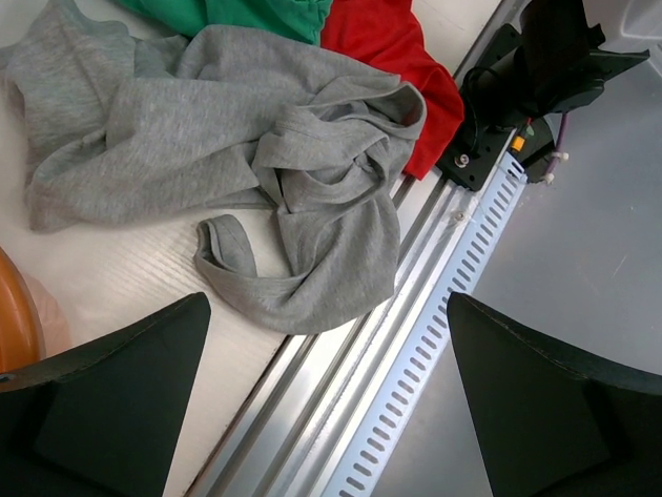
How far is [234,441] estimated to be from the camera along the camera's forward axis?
29.7cm

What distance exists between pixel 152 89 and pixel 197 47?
0.206 feet

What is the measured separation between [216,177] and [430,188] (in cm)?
20.7

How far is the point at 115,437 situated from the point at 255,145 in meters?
0.232

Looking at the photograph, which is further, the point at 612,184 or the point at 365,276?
the point at 612,184

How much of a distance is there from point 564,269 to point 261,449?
359 millimetres

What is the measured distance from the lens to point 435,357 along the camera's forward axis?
1.208ft

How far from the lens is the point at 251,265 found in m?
0.303

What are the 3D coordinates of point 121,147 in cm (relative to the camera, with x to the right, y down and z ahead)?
(-11.9, -5.7, 23.4)

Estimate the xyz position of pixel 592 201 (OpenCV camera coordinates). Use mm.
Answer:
(303, -55, 474)

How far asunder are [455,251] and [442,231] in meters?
0.023

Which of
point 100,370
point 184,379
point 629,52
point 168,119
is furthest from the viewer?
point 629,52

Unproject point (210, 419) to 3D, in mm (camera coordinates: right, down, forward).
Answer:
(-87, 124, 294)

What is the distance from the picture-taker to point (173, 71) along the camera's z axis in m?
0.300

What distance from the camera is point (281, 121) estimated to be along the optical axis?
26.4 centimetres

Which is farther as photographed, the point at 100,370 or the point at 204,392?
the point at 204,392

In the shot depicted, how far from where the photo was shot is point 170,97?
255 millimetres

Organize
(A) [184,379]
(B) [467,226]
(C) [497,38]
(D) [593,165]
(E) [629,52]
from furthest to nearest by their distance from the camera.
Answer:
(D) [593,165] → (C) [497,38] → (B) [467,226] → (E) [629,52] → (A) [184,379]

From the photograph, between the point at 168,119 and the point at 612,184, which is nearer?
the point at 168,119

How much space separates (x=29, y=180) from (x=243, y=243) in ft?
0.461

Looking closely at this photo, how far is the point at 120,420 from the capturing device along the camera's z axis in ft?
0.289

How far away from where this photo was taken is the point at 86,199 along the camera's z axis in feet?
0.803

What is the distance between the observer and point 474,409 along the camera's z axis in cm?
12.4
